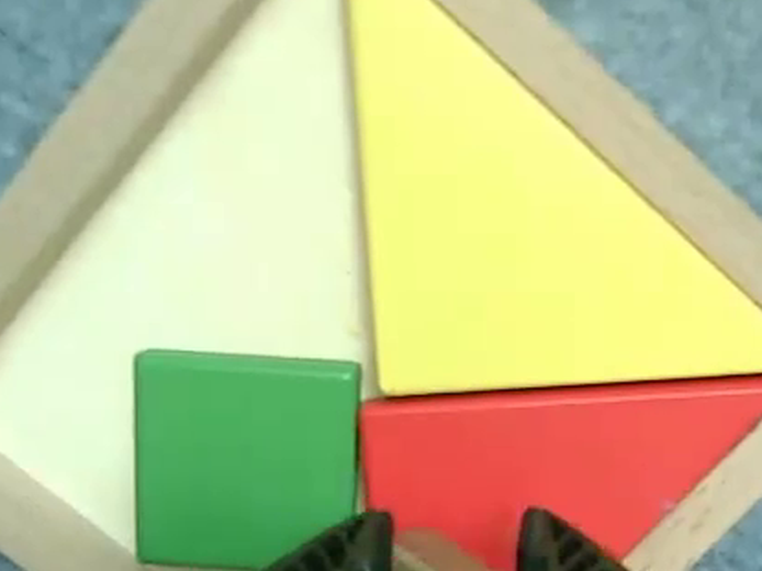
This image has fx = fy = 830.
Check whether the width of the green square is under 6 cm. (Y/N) Y
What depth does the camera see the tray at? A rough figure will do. 13 cm
